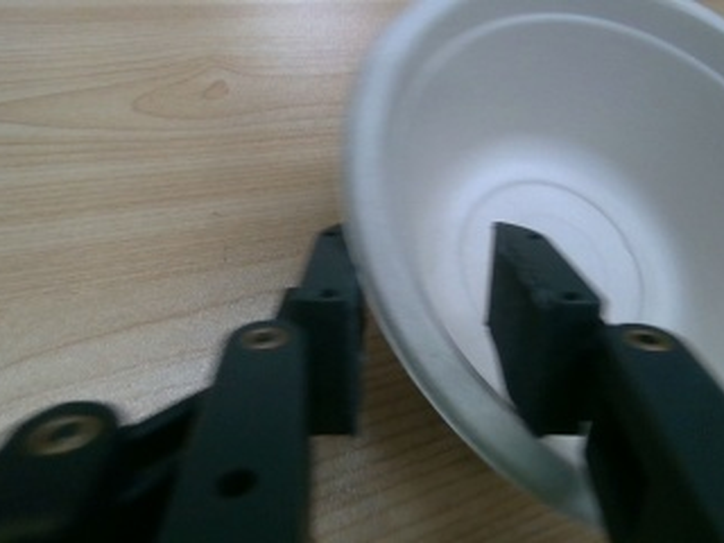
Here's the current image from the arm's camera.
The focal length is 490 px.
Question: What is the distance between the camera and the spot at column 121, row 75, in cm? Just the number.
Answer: 14.8

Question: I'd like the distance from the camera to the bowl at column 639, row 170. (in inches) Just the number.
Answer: 5.9

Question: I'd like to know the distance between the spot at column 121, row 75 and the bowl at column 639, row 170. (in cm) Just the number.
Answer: 16.0

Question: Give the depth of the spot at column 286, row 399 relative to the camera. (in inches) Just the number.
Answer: 2.4

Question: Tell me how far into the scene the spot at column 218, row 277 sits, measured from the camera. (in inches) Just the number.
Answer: 4.9

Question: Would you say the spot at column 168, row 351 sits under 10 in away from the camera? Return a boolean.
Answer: true

